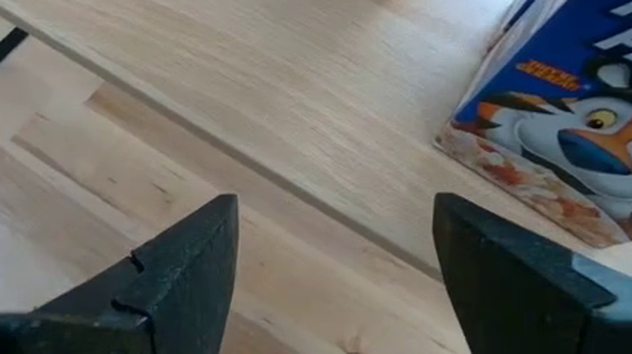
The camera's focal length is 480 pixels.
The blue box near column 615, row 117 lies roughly 3 in from the fingertips.
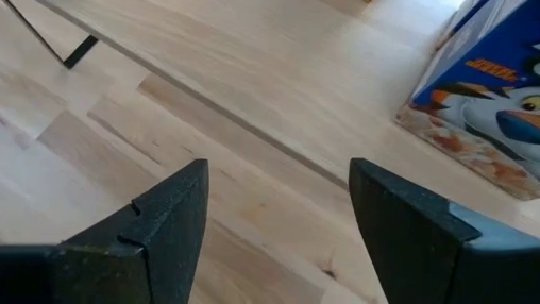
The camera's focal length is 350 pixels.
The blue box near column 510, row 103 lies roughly 3 in from the fingertips.
